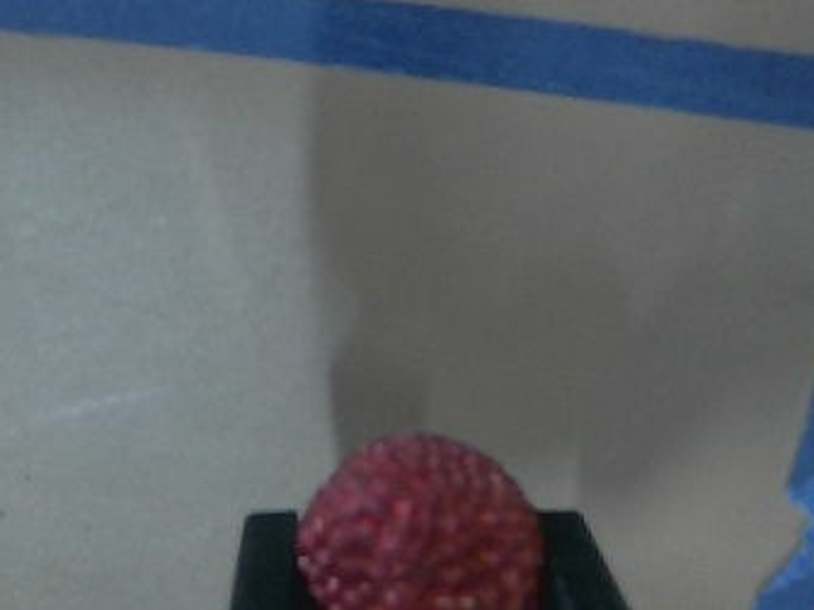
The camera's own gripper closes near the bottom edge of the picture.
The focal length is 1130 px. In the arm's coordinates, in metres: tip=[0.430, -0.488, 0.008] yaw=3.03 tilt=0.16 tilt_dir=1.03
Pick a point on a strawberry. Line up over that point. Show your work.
Strawberry: pixel (417, 543)
Spot straight below the gripper: (413, 582)
Gap right in the image ≈ 0.001 m
Gap up in the image ≈ 0.019 m
Image right, in the arm's axes = (cos(yaw), sin(yaw)) = (cos(3.03), sin(3.03)) = (-0.994, 0.111)
Image up, in the arm's axes = (-sin(yaw), cos(yaw)) = (-0.111, -0.994)
Move = gap right * image right + gap up * image up = 0.001 * (-0.994, 0.111) + 0.019 * (-0.111, -0.994) = (-0.003, -0.019) m
New position = tip + move = (0.430, -0.488) + (-0.003, -0.019) = (0.427, -0.507) m
Length of the move = sqrt((-0.003)^2 + (-0.019)^2) = 0.019 m
Lined up before moving (within 0.02 m)? 0.019 < 0.02, so yes
